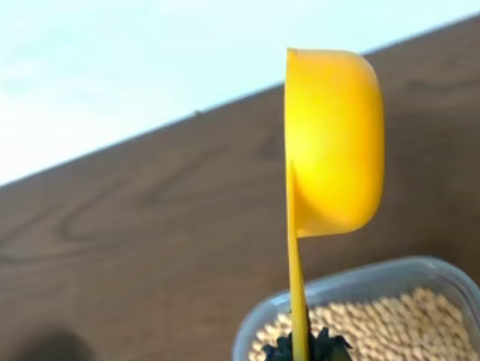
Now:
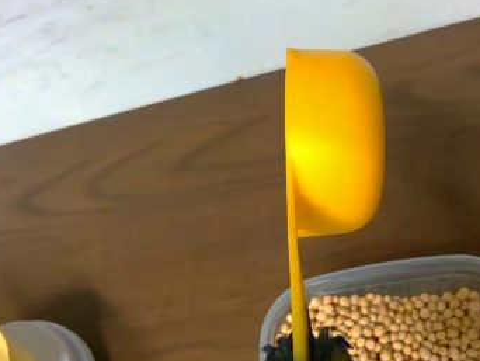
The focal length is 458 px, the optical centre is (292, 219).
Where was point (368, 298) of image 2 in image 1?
[332, 308]
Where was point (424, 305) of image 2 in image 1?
[385, 309]
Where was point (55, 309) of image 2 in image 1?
[33, 355]
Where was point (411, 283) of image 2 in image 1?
[372, 289]
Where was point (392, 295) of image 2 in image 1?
[354, 303]
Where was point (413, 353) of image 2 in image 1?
[379, 356]
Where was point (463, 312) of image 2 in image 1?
[422, 312]
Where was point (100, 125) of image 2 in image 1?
[65, 169]
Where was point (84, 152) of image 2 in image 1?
[51, 197]
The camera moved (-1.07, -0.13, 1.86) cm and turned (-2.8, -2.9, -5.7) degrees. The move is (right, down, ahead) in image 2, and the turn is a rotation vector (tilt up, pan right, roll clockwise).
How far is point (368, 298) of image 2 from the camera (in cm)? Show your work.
Same point in image 1: (332, 308)
Lens distortion: small
With the camera's turn undone = (332, 308) rotated by (2.8, 2.9, 5.7) degrees = (347, 290)
Disparity in x = 347 − 368 = -21 px
Pixels from centre = 347 − 292 = 55 px
Depth = (focal length × move right − pixels from centre × move ahead) ÷ disparity = (458 × (-1.07) − 55 × 1.86) ÷ (-21) = (-490.06 − 102.3) ÷ (-21) = -592.36 ÷ (-21) = 28.2 cm
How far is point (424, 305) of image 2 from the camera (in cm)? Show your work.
Same point in image 1: (385, 309)
Lens distortion: small
With the camera's turn undone = (385, 309) rotated by (2.8, 2.9, 5.7) degrees = (400, 297)
Disparity in x = 400 − 424 = -24 px
Pixels from centre = 400 − 292 = 108 px
Depth = (focal length × move right − pixels from centre × move ahead) ÷ disparity = (458 × (-1.07) − 108 × 1.86) ÷ (-24) = (-490.06 − 200.88) ÷ (-24) = -690.94 ÷ (-24) = 28.8 cm
